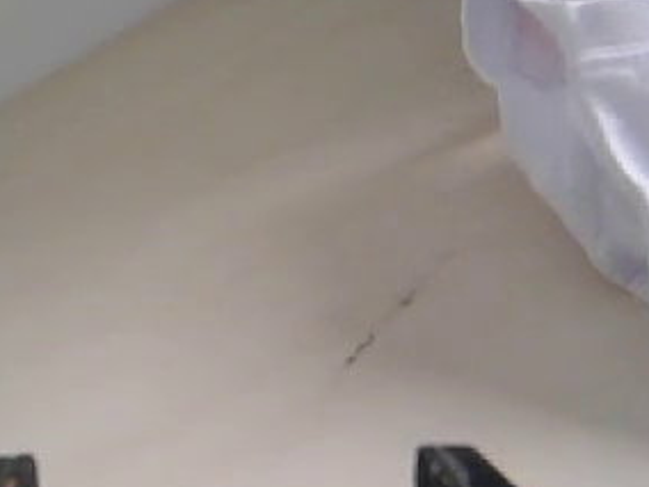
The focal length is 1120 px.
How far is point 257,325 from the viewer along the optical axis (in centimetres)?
42.3

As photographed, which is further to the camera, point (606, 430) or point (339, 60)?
point (339, 60)

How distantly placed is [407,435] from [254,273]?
0.117 m

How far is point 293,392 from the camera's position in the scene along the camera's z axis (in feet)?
1.271

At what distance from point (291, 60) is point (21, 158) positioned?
0.557ft

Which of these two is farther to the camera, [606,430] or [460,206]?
[460,206]

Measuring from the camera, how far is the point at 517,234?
0.396 m

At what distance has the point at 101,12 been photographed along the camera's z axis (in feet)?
2.189

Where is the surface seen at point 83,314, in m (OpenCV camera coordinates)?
(-0.104, 0.031, 0.479)

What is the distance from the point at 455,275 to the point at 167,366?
11.6 centimetres

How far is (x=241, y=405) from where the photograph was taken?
395mm

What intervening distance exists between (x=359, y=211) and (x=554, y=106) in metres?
0.106

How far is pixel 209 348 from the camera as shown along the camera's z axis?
1.394 ft

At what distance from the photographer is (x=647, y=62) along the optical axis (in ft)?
1.042

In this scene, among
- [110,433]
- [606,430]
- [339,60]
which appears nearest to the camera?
[606,430]

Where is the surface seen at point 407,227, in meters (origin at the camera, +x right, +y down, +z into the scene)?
(0.031, -0.006, 0.425)

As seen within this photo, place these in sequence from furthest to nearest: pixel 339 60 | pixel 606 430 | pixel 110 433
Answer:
pixel 339 60
pixel 110 433
pixel 606 430

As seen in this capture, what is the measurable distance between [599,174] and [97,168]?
289 mm

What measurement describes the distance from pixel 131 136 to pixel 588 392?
31.5 cm

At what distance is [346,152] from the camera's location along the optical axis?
479mm

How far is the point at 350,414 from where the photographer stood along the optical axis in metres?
0.369

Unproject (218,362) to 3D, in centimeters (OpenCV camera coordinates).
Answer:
(-4.0, 4.4, 41.7)
